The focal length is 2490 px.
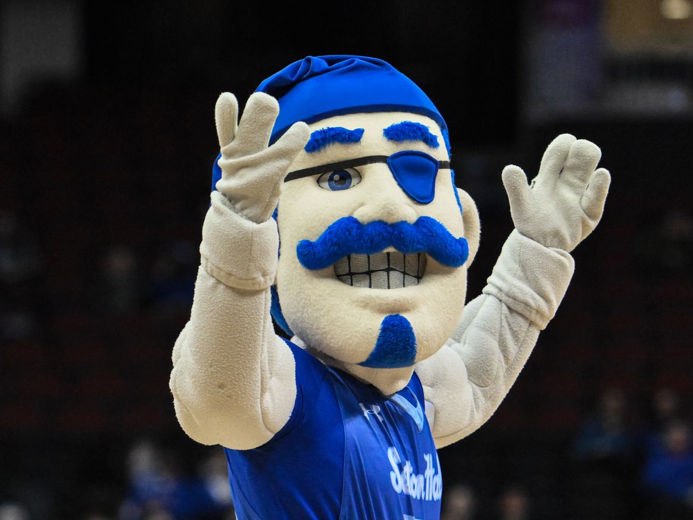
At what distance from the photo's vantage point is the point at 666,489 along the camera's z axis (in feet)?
49.8

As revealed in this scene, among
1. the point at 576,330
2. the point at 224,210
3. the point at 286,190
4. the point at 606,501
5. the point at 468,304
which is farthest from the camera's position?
the point at 576,330

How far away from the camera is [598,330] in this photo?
18212 mm

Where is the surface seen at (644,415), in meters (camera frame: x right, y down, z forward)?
(1.99, 1.04, 16.68)

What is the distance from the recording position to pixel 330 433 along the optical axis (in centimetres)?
461

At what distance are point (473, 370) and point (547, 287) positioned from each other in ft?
0.83

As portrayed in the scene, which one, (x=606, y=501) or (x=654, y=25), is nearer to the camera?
(x=606, y=501)

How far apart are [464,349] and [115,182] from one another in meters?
15.1

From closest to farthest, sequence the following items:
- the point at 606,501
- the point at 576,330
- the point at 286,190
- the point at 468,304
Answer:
the point at 286,190, the point at 468,304, the point at 606,501, the point at 576,330

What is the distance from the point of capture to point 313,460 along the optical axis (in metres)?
4.54

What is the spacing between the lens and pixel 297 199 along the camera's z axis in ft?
15.4

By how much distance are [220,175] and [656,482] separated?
11025 mm

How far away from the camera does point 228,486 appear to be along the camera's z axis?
15.1 metres

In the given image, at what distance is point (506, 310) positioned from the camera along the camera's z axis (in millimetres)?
5581

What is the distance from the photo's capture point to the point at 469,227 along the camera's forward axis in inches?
206

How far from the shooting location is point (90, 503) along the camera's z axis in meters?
14.6

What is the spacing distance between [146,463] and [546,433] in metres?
2.77

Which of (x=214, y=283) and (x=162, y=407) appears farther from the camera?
(x=162, y=407)

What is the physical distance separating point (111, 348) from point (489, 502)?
3.17 metres

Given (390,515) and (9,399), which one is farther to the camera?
(9,399)

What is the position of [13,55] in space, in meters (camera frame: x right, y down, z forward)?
(-3.18, -1.95, 23.79)

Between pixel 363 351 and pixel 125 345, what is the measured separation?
1284cm

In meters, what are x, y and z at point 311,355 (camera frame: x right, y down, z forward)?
(-0.07, 0.18, 4.81)
